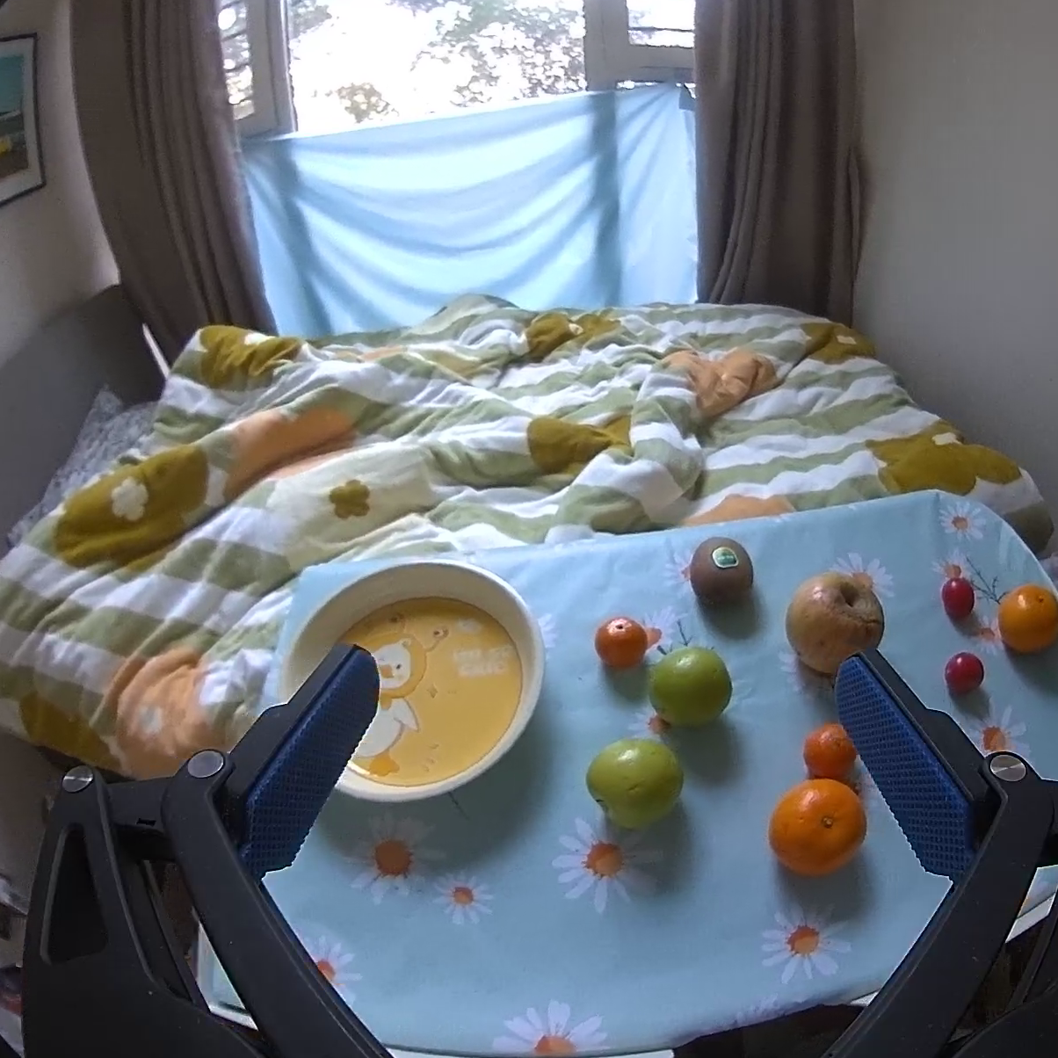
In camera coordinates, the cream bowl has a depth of 16.3 inches.
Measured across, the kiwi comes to 1.9 inches.
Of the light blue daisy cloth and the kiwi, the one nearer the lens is the light blue daisy cloth.
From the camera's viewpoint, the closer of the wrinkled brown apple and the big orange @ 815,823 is the big orange.
